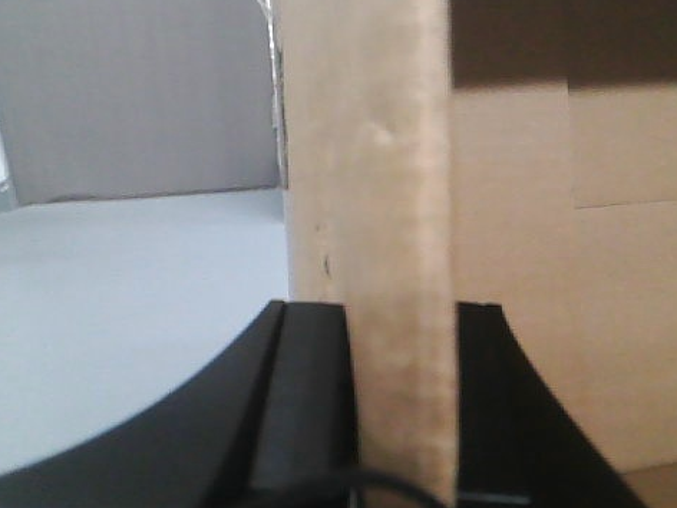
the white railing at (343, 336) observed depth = not in the image
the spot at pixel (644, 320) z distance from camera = 34.3 cm
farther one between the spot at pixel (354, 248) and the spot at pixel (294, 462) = the spot at pixel (354, 248)
